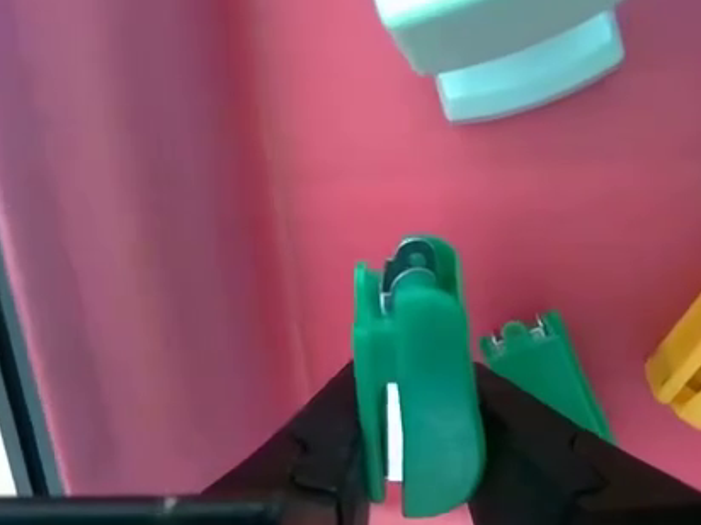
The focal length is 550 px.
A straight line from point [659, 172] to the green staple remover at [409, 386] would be 2.7 inches long.
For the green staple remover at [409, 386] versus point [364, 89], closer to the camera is the green staple remover at [409, 386].
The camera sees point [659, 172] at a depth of 4.1 inches.
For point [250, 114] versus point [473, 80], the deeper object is point [250, 114].
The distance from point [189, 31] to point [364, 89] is 1.5 inches.
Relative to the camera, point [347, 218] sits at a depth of 5.0 inches.
